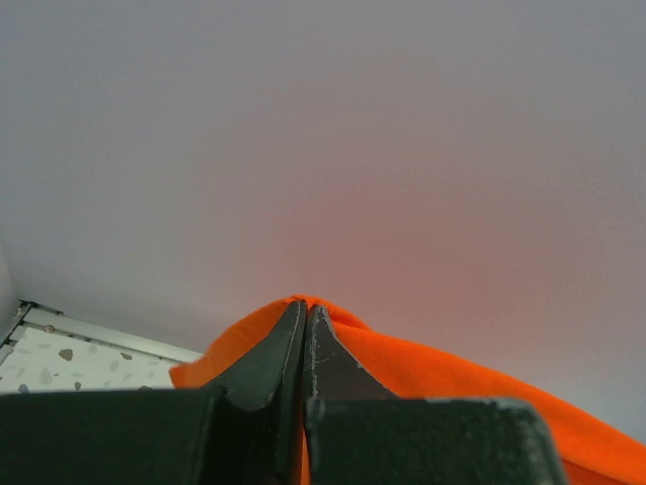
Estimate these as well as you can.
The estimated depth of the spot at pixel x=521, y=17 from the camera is 27.3 centimetres.
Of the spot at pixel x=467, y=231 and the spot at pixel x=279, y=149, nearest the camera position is the spot at pixel x=279, y=149.
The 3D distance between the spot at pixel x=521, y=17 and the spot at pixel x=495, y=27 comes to 1.8 centimetres.
